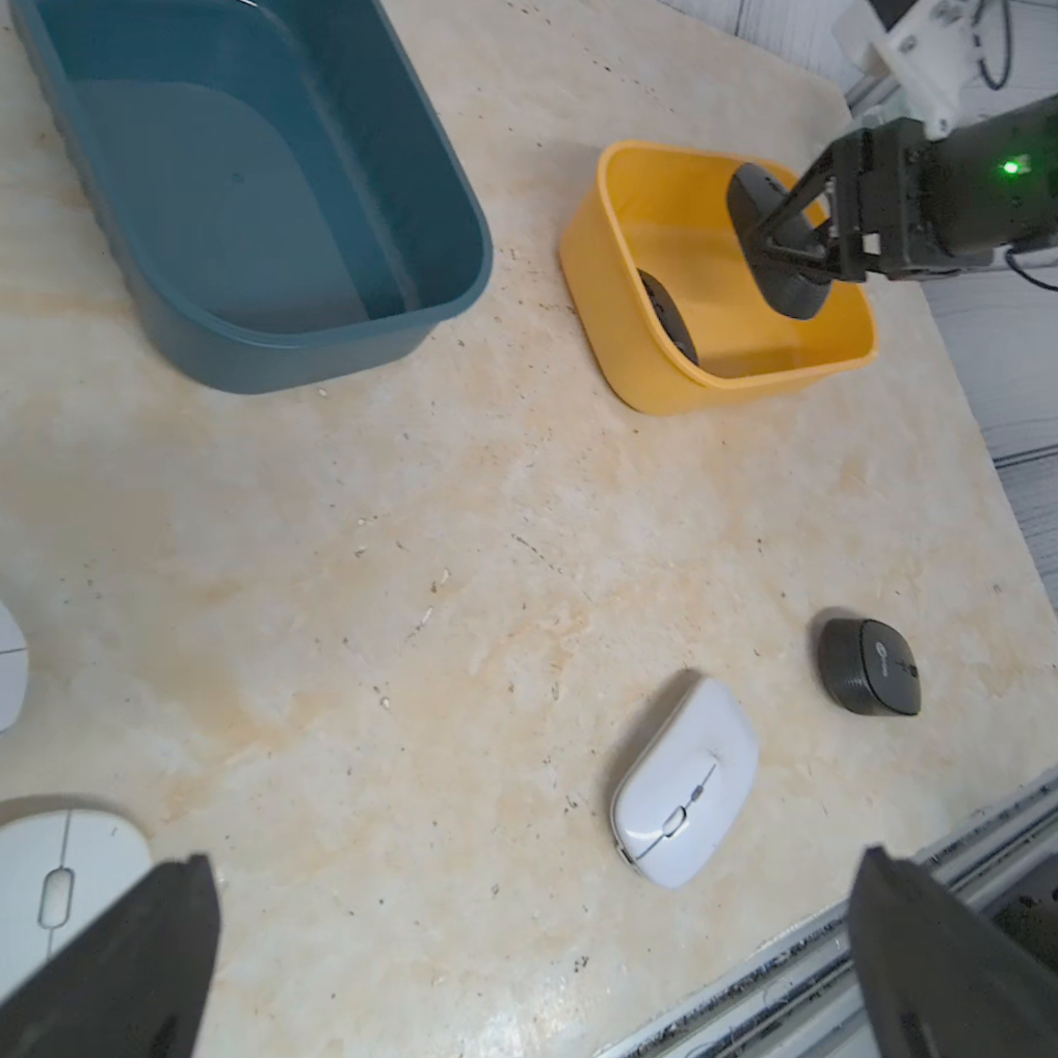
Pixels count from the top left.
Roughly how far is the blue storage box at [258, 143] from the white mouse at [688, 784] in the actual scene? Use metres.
About 0.374m.
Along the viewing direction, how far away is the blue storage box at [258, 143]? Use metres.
About 0.361m.
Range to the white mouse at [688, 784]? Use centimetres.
About 34.4cm.
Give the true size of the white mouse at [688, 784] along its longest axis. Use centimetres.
About 9.7cm.
